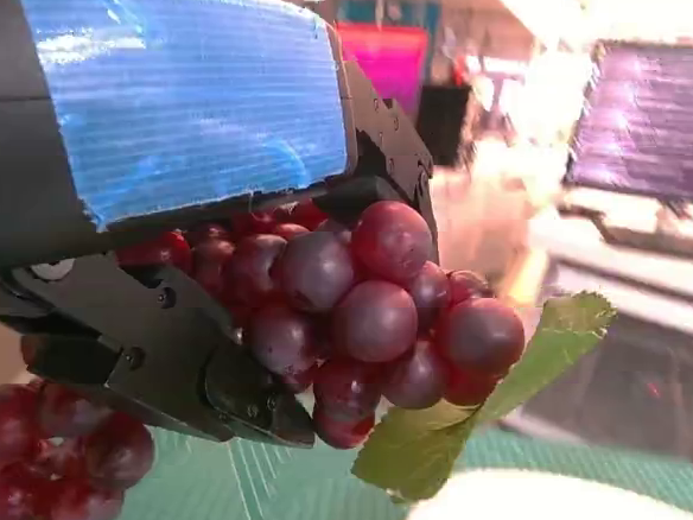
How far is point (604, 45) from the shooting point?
1.19 m

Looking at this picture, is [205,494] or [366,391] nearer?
[366,391]

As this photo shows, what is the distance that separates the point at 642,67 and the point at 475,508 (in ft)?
4.16

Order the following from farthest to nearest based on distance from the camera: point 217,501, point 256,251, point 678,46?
point 678,46 > point 217,501 > point 256,251

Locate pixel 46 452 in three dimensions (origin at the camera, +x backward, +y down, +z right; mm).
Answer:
(-109, 46, -71)

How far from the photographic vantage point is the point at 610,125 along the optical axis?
4.025ft

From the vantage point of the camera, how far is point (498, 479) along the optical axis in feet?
0.99

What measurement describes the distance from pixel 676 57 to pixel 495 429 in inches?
45.78

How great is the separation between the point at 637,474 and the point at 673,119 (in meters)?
1.09

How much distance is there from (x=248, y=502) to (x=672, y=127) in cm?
133.4

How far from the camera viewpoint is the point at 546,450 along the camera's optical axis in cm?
41.5

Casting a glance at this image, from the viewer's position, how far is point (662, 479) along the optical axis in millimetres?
400

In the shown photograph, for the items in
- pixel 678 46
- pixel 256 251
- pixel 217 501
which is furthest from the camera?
pixel 678 46

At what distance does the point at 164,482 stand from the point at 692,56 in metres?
1.41

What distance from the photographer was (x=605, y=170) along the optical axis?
49.79 inches

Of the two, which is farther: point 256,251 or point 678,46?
point 678,46

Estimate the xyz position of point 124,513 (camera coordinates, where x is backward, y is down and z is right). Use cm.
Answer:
(-29.1, 16.1, -14.2)

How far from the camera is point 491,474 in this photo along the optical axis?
0.991ft

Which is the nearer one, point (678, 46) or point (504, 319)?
point (504, 319)

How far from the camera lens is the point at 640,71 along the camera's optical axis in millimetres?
1168

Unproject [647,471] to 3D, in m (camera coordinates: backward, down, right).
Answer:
(-0.407, 0.191, 0.271)

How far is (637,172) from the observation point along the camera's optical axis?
4.037 feet

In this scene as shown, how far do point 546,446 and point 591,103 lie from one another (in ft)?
3.64
